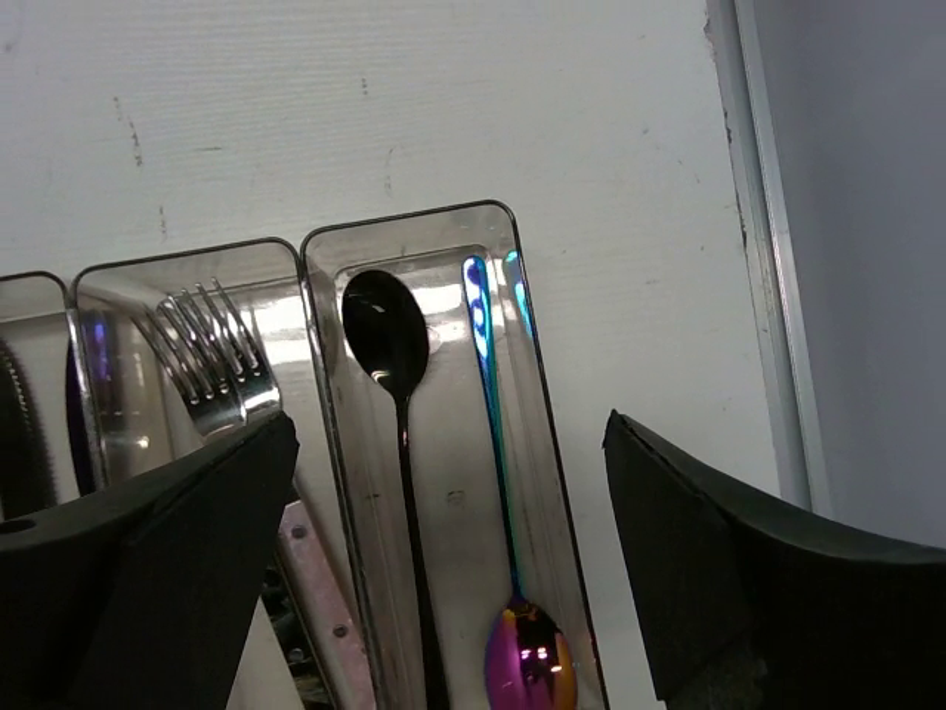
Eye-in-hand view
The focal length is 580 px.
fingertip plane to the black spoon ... 83 millimeters.
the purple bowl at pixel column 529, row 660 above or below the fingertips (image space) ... Below.
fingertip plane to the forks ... 78 millimeters.
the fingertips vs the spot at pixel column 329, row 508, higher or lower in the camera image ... Higher.
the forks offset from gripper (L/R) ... Left: 109 millimeters.
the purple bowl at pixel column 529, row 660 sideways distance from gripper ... Right: 30 millimeters.
